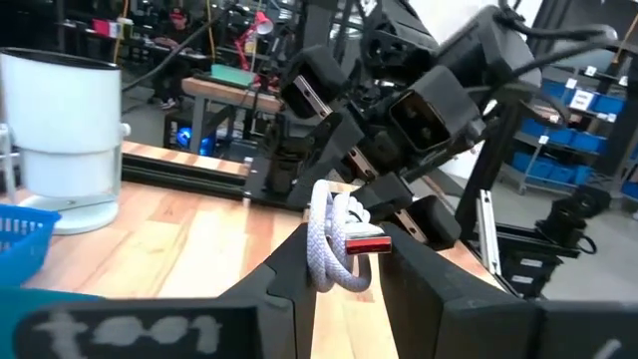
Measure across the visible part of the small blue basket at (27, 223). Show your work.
Physical size ≈ 6.5 cm
Opposite edges: (30, 208), (30, 277)
Size in the image = 277 − 208 = 69 px
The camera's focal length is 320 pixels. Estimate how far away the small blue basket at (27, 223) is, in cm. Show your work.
Depth = focal length × physical size ÷ size in the image = 320 × 6.5 ÷ 69 = 30.1 cm
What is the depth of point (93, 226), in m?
0.39
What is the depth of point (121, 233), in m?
0.40
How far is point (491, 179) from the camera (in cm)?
59.4
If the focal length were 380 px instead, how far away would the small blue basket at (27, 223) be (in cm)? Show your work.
Depth = focal length × physical size ÷ size in the image = 380 × 6.5 ÷ 69 = 35.8 cm
